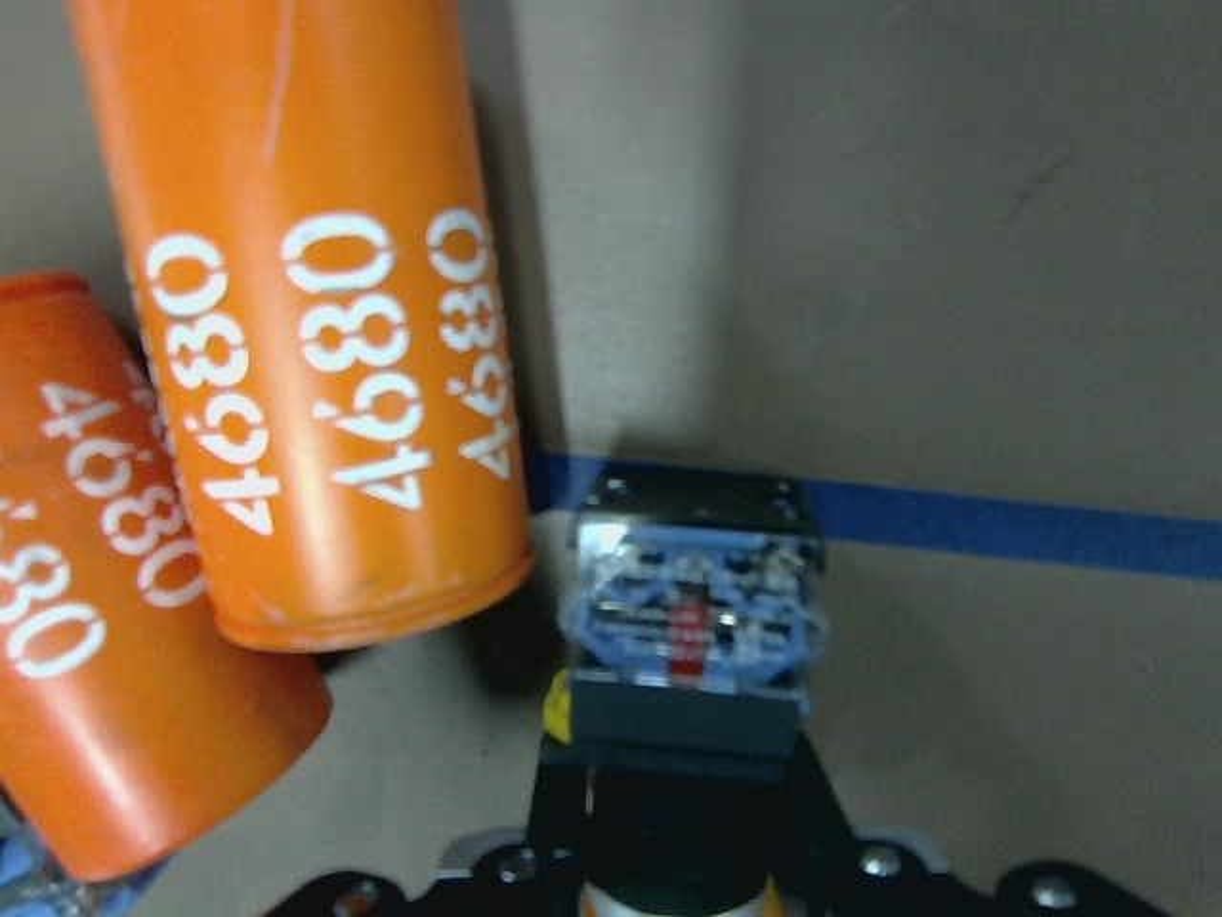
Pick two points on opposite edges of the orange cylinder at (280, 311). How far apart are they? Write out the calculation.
Physical span ≈ 4.3 cm
Opposite edges: (145, 334), (495, 277)
Apparent span = √((495 - 145)² + (334 - 277)²) = 355 px
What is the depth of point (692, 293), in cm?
13.8
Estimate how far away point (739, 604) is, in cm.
12.2
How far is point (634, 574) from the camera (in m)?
0.123
